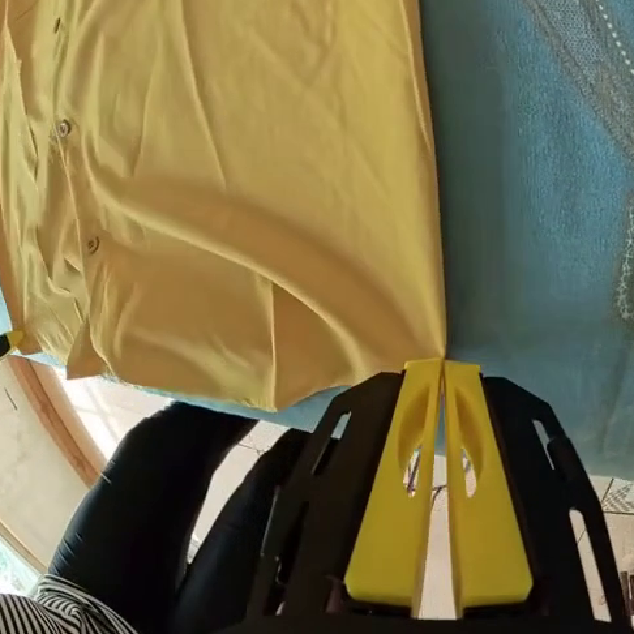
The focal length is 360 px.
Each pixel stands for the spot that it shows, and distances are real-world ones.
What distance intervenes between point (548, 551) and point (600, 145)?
0.521ft

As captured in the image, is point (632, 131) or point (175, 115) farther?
point (175, 115)

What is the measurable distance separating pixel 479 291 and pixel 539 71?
0.108 m

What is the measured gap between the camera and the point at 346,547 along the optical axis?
62 millimetres

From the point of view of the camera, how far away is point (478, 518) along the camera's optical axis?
6.1 cm

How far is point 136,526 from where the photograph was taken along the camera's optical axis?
38.4 centimetres

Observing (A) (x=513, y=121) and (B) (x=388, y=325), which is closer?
(A) (x=513, y=121)

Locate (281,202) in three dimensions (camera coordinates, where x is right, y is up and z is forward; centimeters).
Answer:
(-2.1, 6.0, 19.5)

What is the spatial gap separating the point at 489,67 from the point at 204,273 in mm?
193

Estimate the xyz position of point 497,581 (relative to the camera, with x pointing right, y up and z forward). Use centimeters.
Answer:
(2.9, -4.7, 4.8)

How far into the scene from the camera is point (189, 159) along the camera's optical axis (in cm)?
21.0

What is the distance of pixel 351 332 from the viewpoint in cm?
18.7

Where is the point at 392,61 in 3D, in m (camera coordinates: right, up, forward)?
(0.024, 0.113, 0.141)

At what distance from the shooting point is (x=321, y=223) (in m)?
0.188

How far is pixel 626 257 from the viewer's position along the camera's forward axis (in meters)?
0.124

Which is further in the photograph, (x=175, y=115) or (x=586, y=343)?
(x=175, y=115)

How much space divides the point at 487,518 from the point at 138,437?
0.524 m

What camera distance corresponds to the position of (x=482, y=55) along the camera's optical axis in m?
0.128

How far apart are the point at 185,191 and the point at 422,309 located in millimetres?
156

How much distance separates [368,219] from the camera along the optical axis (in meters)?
0.177

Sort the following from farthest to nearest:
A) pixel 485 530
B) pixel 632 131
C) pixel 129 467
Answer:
pixel 129 467 → pixel 632 131 → pixel 485 530

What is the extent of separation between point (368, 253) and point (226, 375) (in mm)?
119

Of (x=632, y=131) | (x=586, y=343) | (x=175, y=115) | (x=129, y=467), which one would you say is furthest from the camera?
(x=129, y=467)
